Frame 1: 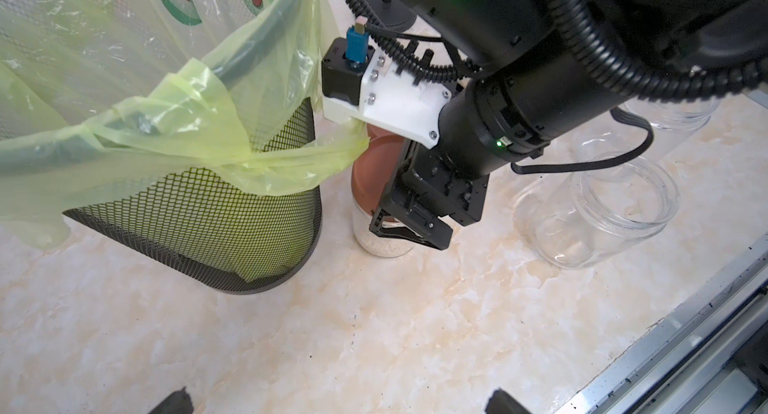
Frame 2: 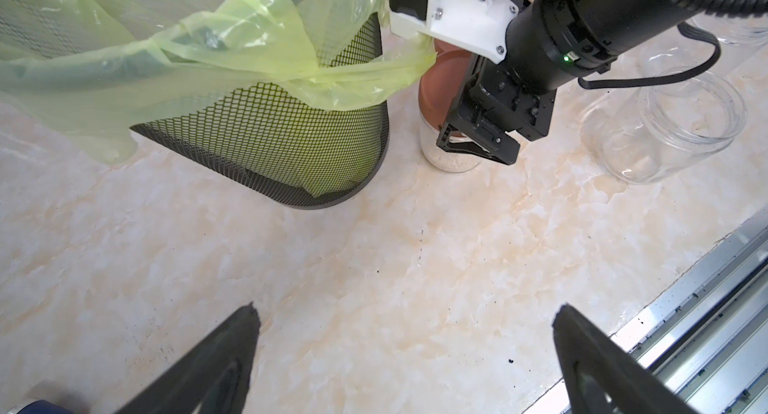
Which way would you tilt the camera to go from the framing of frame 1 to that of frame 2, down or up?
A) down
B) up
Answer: A)
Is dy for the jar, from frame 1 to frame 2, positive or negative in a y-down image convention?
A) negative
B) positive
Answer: A)
